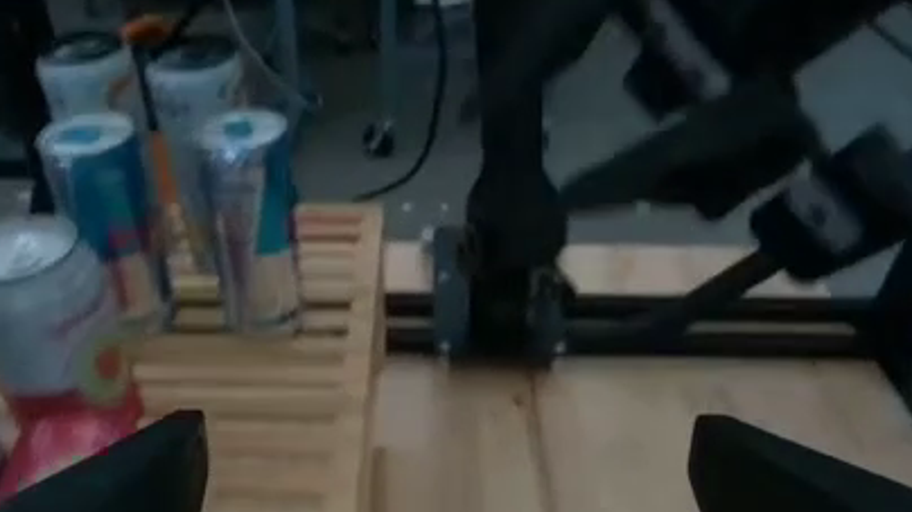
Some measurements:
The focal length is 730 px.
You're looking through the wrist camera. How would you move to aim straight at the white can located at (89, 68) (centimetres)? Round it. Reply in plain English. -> Adjust 20 cm left and 5 cm up.
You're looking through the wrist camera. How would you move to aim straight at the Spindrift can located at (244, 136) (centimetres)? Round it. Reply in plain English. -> Adjust 10 cm left and 2 cm up.
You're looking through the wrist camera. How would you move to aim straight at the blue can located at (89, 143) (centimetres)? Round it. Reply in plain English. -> Adjust 18 cm left and 1 cm up.
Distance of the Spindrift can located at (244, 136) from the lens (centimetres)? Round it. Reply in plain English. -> The depth is 40 cm.
